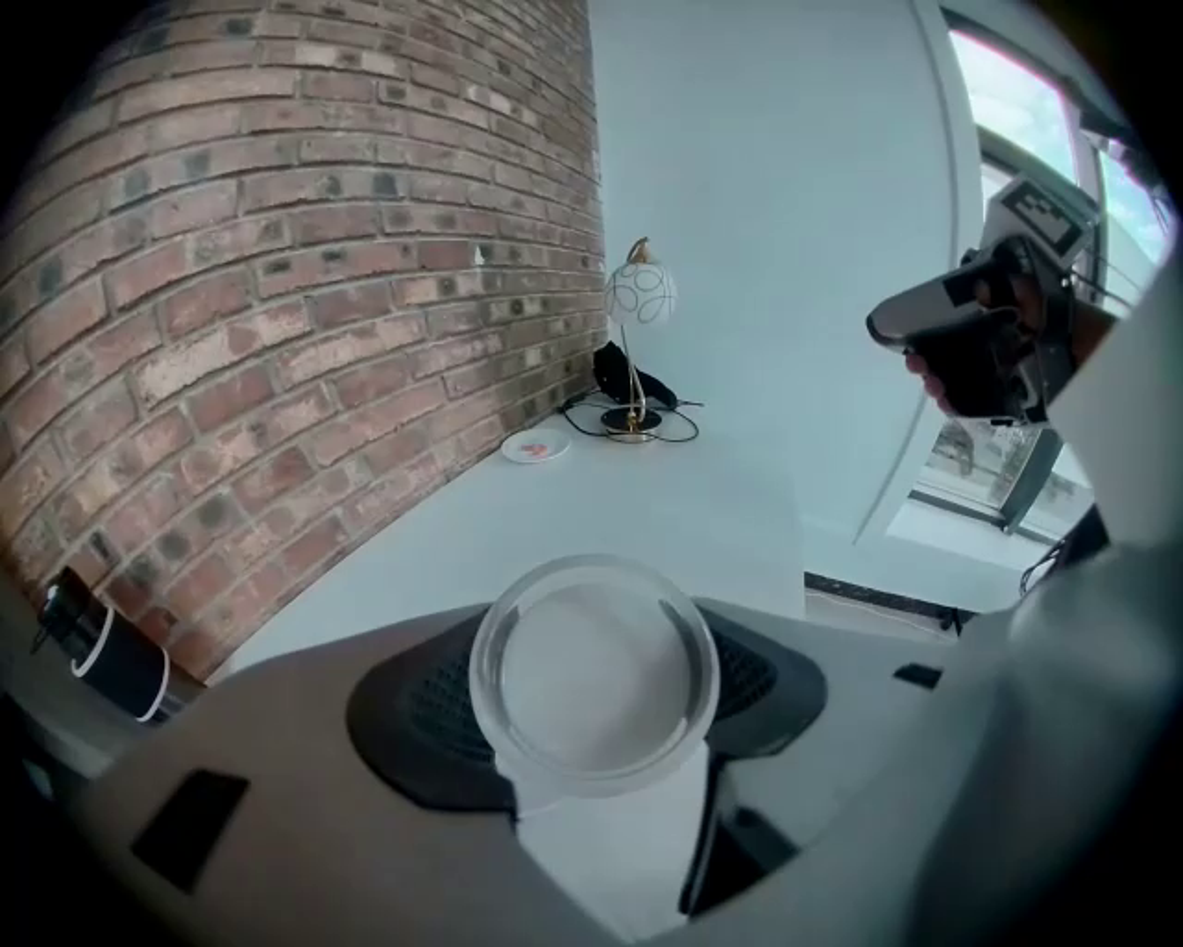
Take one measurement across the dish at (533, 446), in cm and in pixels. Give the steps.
Actual size: about 14.8 cm
Opposite edges: (501, 446), (568, 446)
Size in pixels = 568 - 501 = 67 px
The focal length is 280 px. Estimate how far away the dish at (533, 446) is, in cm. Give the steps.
Distance from the camera = focal length * actual size / size in pixels = 280 * 14.8 / 67 = 61.9 cm
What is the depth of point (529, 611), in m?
0.097
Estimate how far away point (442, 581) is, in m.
0.323
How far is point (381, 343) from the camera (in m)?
0.334
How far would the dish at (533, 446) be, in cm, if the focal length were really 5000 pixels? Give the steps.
Distance from the camera = focal length * actual size / size in pixels = 5000 * 14.8 / 67 = 1104.5 cm
